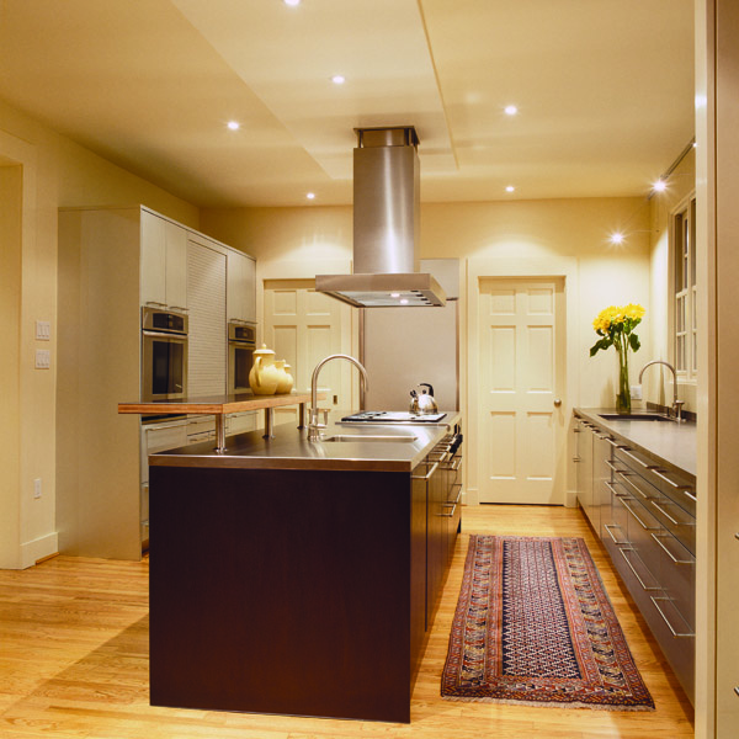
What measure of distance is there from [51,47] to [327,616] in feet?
9.47

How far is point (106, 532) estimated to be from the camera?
4367 mm

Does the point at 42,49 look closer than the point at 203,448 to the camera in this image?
No

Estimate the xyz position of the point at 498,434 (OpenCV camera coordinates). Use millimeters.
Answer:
(1161, 583, 6191)

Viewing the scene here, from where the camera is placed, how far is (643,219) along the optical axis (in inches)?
235

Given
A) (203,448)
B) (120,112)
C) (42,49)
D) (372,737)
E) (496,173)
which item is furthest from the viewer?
(496,173)

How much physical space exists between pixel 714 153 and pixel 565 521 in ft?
13.5

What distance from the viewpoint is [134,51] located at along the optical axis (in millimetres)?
3293

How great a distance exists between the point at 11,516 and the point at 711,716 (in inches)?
147

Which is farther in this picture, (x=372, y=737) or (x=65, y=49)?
(x=65, y=49)

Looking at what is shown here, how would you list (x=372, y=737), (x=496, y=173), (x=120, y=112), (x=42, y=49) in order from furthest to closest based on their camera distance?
1. (x=496, y=173)
2. (x=120, y=112)
3. (x=42, y=49)
4. (x=372, y=737)

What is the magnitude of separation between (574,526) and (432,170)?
112 inches

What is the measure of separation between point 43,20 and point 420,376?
3.96 metres

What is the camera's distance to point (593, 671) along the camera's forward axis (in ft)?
8.87

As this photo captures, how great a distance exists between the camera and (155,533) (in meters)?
2.41

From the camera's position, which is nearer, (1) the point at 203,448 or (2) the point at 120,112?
(1) the point at 203,448

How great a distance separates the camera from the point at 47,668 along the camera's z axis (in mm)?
2738

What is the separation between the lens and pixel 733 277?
5.79 feet

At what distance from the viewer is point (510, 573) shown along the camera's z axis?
402 centimetres

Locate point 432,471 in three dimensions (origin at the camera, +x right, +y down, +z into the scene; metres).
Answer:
(0.27, 0.43, 2.93)

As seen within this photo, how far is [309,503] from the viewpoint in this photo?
2.33 m

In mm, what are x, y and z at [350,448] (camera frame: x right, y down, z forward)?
(-72, 301, 2600)

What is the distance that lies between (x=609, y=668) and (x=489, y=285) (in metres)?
3.99
